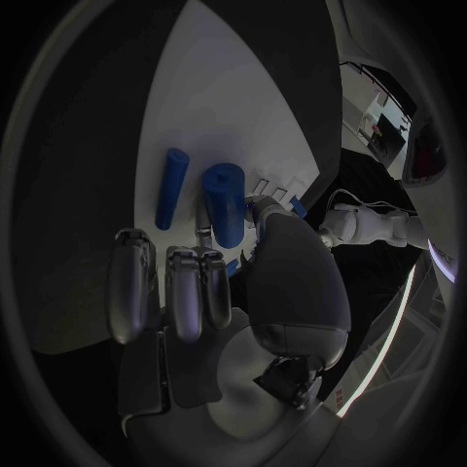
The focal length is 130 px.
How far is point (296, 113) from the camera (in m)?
0.11
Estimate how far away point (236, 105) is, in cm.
7.3
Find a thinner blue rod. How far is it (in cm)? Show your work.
Pixel: (171, 189)
Endpoints: (160, 228), (179, 150)
Span in pixels = √((179 − 160)² + (228 − 150)²) = 80 px
True span ≈ 5.1 cm
Distance from the camera = focal length × true span / span in pixels = 130 × 5.1 / 80 = 8.3 cm
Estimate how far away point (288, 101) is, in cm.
9.2
